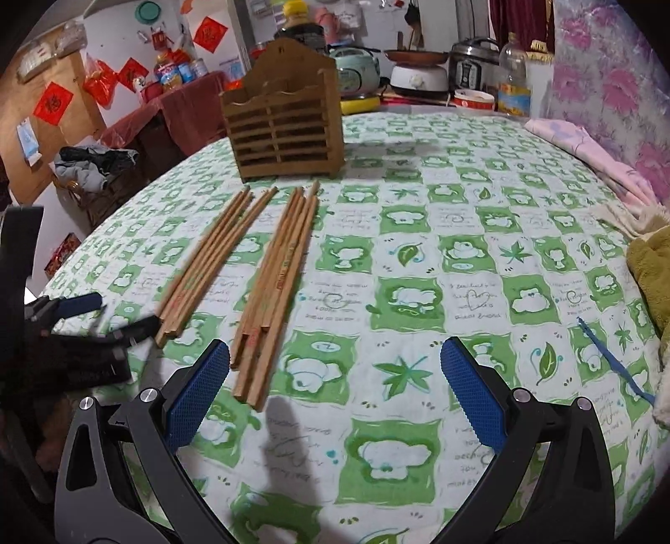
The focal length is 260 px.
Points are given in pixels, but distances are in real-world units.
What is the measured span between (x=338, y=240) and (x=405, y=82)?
865 mm

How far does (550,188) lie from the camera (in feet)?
0.795

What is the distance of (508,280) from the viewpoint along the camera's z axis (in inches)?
6.15

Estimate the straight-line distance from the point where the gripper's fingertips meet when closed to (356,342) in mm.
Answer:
18

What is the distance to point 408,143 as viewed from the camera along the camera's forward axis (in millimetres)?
376

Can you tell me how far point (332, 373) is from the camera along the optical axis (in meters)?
0.130

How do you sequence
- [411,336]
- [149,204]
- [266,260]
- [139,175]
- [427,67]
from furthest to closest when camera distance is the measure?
[139,175] > [427,67] > [149,204] > [266,260] > [411,336]

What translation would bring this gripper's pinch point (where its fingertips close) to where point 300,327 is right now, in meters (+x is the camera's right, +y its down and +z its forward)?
(-0.023, 0.000, 0.026)

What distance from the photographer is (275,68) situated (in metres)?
0.268

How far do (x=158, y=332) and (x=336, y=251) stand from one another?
155mm

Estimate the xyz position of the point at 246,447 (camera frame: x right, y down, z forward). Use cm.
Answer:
(-4.5, 9.1, 10.1)

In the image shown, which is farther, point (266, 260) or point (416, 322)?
point (266, 260)

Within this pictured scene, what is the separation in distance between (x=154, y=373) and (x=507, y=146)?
22.56 inches

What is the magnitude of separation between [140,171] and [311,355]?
2.379 m

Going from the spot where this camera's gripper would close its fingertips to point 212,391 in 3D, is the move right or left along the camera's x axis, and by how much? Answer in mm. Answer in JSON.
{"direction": "left", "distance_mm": 53}

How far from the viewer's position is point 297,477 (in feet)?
0.294

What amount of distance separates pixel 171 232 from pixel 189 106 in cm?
178.5

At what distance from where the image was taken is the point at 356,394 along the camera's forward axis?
0.120 meters

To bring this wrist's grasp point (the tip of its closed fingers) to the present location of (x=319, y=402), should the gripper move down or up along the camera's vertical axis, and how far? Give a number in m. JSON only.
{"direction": "down", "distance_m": 0.032}

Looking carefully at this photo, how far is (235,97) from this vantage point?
0.919ft

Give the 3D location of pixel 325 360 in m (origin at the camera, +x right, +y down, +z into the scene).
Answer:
(-0.006, 0.052, 0.137)

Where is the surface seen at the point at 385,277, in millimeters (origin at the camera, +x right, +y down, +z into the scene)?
(35, 7, 177)

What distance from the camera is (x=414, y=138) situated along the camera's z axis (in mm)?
395

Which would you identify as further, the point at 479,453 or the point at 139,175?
the point at 139,175

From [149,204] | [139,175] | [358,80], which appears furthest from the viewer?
[139,175]

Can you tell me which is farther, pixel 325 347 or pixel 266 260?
pixel 266 260

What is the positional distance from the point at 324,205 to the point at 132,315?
0.711 ft
